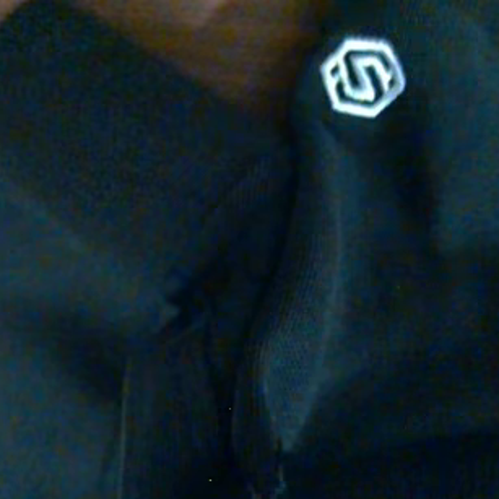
<question>Tell me the distance from the camera to the white hexagon logo. (in cm)</question>
<answer>13.9 centimetres</answer>
<question>For the white hexagon logo, is its width over 1 centimetre?</question>
<answer>yes</answer>
<question>How far do you reckon the white hexagon logo @ (360, 77) is from the black fabric @ (433, 293)? (in cm)</question>
<answer>7.1 centimetres</answer>
